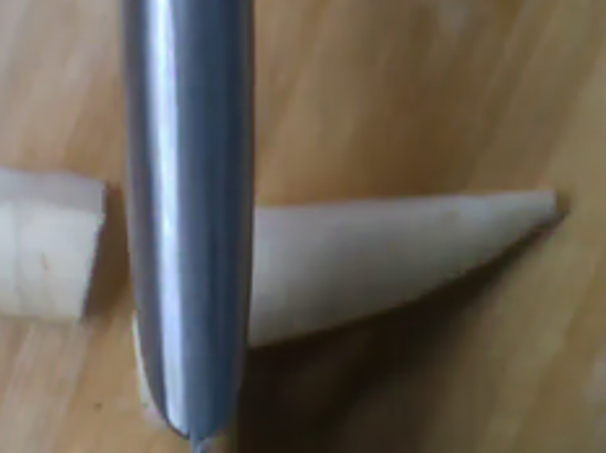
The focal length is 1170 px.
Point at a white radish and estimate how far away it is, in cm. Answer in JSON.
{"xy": [22, 217], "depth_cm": 30.3}
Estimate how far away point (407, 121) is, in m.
0.310
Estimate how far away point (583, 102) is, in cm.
30.9
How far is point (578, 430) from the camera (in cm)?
32.4
